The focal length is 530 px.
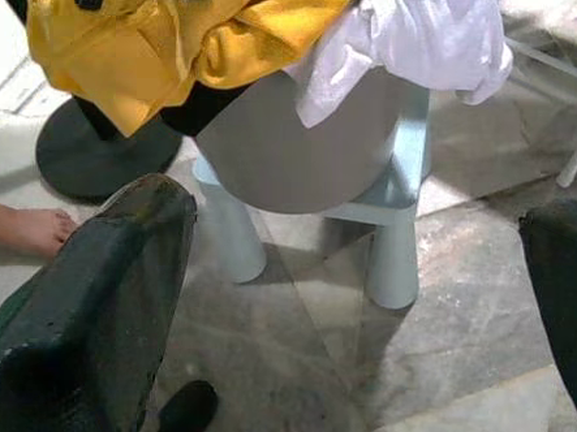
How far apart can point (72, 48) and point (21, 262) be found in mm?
751

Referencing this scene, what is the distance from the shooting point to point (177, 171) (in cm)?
101.8

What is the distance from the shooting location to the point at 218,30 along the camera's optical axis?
1.125ft

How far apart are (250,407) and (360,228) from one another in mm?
341

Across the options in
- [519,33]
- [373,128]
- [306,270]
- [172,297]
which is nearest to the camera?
[172,297]

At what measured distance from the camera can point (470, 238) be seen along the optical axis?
35.08 inches

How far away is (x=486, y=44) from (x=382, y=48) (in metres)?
0.095

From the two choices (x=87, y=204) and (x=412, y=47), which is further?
(x=87, y=204)

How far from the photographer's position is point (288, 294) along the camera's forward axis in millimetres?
880

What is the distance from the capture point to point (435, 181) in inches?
37.54

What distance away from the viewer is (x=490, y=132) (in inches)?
39.13

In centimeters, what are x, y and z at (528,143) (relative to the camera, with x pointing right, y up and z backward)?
(45.6, 13.7, -97.3)

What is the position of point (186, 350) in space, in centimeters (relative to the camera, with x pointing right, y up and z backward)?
(-15.9, -21.3, -85.3)

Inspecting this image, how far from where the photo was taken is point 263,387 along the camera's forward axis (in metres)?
0.813

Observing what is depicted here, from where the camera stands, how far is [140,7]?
0.334 m

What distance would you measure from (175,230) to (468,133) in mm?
995

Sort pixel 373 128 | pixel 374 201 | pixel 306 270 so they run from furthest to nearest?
pixel 306 270 → pixel 374 201 → pixel 373 128

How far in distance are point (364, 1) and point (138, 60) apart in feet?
0.507

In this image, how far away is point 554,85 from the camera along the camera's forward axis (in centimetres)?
103.5

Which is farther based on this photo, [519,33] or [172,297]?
[519,33]

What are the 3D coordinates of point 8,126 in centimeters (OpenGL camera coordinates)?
(-59.1, 18.9, -115.5)

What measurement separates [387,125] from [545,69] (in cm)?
69.9

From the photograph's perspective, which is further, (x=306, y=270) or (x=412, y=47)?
(x=306, y=270)
